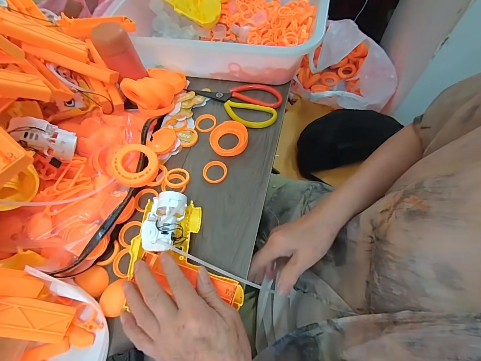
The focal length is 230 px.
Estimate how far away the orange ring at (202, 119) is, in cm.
38.8
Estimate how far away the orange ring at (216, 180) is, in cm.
34.2
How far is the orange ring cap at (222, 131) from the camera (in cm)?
36.0
